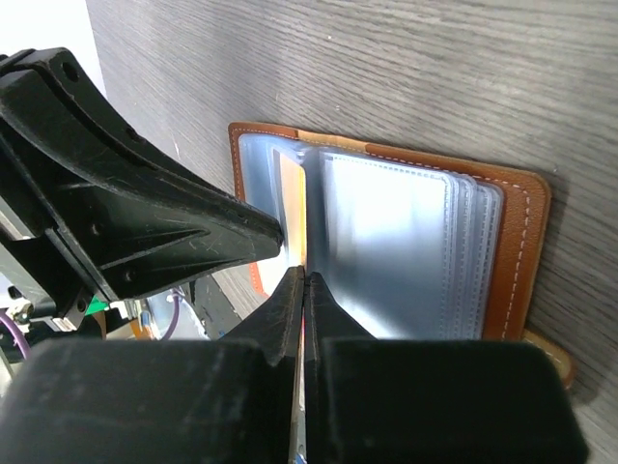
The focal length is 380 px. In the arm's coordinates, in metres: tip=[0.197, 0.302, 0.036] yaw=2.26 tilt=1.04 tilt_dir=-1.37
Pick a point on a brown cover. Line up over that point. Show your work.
Brown cover: pixel (524, 188)
Where the gripper would land: (334, 266)
Offset right in the picture ≈ 0.065 m
Offset up in the picture ≈ 0.052 m
Picture right, in the arm's axes = (cos(yaw), sin(yaw)) = (cos(2.26), sin(2.26)) = (-0.636, 0.772)
Picture up, in the arm's axes = (-sin(yaw), cos(yaw)) = (-0.772, -0.636)
Move = offset right × picture right + offset up × picture up = 0.065 × (-0.636, 0.772) + 0.052 × (-0.772, -0.636) = (-0.081, 0.017) m
Target = tip + move = (0.197, 0.302) + (-0.081, 0.017) = (0.116, 0.319) m
Length of the move = √((-0.081)² + 0.017²) = 0.083 m
Already lined up (within 0.02 m)? 0.083 ≥ 0.02, so no
